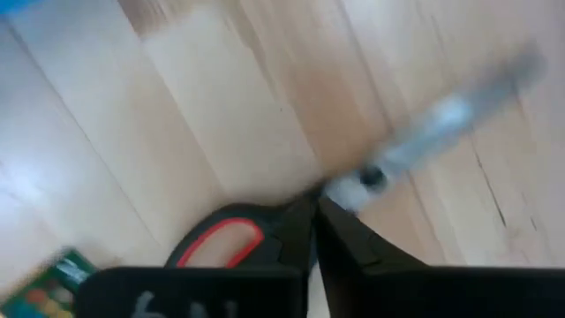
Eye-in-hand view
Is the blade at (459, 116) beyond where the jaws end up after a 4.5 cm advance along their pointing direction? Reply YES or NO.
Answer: NO
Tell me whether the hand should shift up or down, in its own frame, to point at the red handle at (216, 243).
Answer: down
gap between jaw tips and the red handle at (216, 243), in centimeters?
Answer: 6.0 cm
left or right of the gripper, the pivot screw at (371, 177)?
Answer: right
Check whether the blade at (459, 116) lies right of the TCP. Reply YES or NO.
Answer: YES
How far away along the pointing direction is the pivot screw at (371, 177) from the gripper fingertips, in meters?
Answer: 0.026 m
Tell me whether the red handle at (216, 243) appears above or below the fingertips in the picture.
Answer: below
